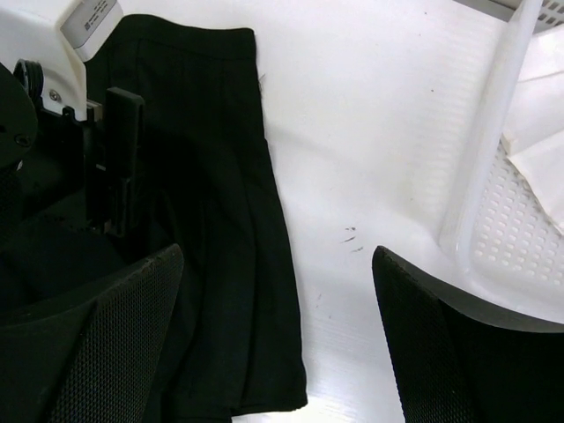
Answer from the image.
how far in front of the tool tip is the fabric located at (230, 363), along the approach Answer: 2 cm
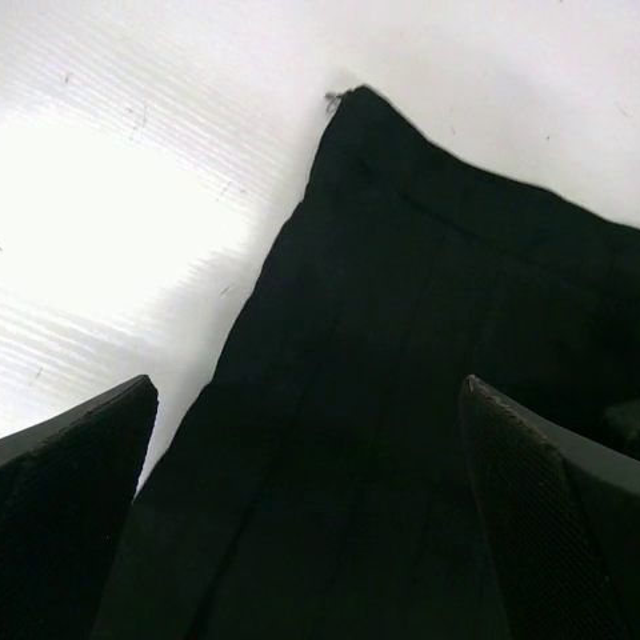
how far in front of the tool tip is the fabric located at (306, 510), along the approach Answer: 2 cm
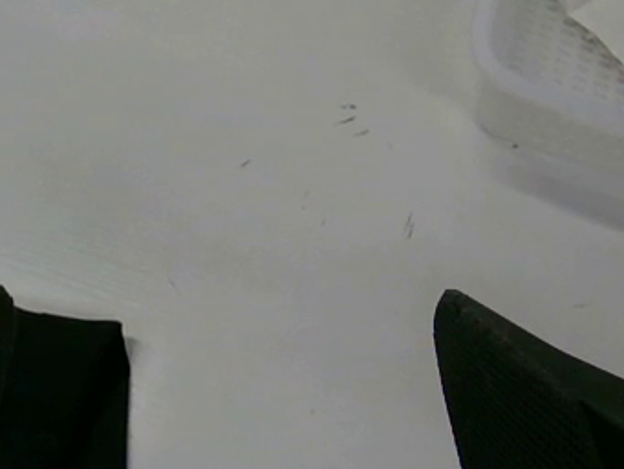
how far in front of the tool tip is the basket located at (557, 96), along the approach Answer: 22 cm
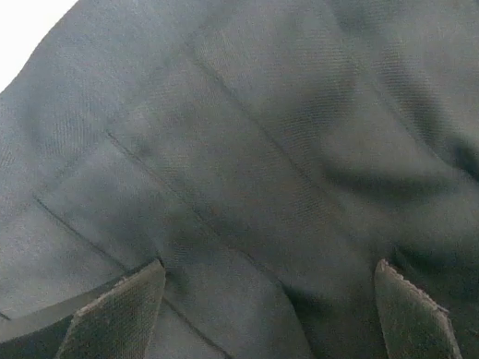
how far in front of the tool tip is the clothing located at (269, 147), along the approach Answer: 3 cm
